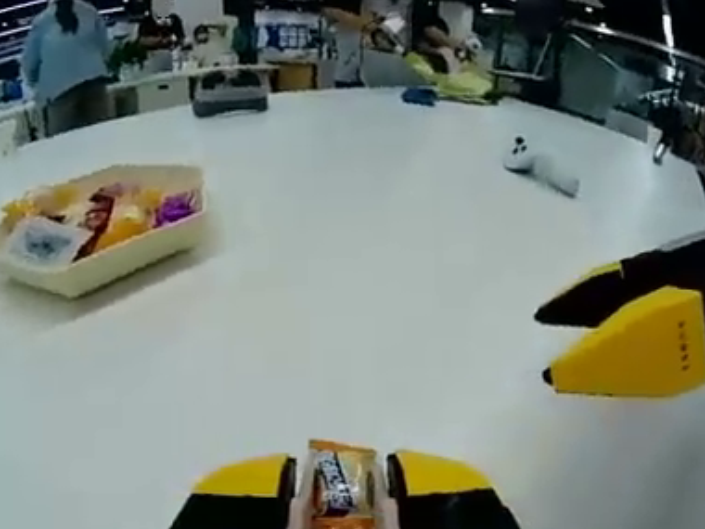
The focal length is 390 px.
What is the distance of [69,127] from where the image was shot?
5.468 ft

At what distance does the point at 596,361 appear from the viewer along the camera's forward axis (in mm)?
92

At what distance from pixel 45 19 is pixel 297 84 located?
127.50 inches

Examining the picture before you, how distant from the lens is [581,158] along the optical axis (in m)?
0.681

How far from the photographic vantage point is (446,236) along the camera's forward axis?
322 mm

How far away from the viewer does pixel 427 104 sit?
102.5cm

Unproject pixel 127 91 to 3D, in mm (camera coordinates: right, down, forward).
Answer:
(-1587, -1245, 2263)

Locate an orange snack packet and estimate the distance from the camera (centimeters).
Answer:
[342,487], 10.5 centimeters

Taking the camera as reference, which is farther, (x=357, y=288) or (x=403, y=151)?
(x=403, y=151)

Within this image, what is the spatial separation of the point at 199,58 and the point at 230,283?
4009mm

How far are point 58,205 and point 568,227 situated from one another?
50.6 centimetres

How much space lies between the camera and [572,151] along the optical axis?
72.3cm

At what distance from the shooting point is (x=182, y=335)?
20.0 centimetres

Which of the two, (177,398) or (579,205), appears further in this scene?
(579,205)

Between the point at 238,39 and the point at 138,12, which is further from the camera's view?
the point at 138,12

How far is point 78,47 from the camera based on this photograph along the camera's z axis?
1.465 meters

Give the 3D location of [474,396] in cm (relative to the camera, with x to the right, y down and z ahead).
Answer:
(6.0, 6.4, 17.8)

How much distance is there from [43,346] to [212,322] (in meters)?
0.110
